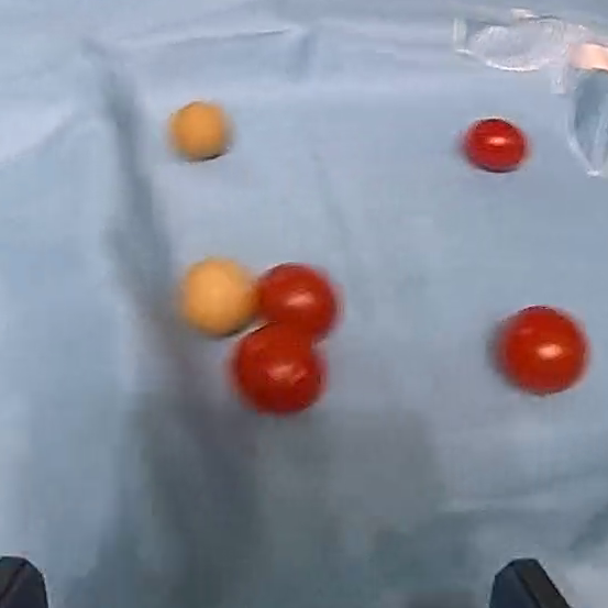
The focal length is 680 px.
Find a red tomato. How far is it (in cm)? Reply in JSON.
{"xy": [277, 368], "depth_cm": 20.3}
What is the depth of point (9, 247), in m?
0.240
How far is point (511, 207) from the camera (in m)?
0.286
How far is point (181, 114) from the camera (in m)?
0.272
